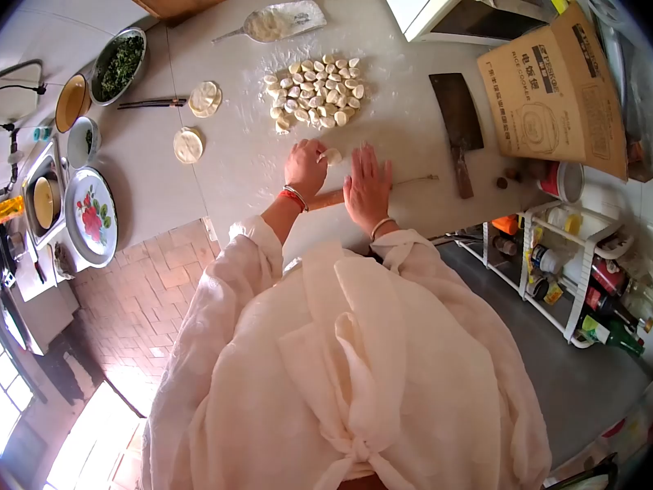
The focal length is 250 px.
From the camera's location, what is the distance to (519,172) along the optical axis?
0.49 metres

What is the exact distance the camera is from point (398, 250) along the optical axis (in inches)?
16.38

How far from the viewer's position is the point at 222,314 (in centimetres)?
26.4

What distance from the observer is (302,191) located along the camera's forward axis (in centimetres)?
43.3

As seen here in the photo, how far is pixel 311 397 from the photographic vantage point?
16.1 cm

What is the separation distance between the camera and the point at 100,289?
144.7cm

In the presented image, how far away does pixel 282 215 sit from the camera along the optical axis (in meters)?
0.41

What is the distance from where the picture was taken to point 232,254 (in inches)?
13.35

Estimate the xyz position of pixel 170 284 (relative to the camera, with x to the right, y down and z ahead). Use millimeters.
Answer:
(-1004, 257, 1385)

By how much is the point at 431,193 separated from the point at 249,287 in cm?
42.6

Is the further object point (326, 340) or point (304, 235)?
point (304, 235)

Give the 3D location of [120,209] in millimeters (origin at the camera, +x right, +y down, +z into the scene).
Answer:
(-563, -99, 513)

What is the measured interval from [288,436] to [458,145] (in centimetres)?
59.4

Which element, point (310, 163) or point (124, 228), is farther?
point (124, 228)

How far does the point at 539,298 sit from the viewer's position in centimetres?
55.6

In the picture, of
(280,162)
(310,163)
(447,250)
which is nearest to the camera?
(310,163)

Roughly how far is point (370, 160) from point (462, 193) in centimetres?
23.9

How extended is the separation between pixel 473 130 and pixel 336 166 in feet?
1.12

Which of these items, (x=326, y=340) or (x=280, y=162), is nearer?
(x=326, y=340)

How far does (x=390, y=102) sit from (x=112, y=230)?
812 millimetres

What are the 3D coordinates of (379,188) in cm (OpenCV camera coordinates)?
(10.6, -11.3, 49.0)

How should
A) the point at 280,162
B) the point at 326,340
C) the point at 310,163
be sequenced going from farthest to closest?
the point at 280,162 → the point at 310,163 → the point at 326,340

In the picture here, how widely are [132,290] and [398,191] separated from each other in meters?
1.91
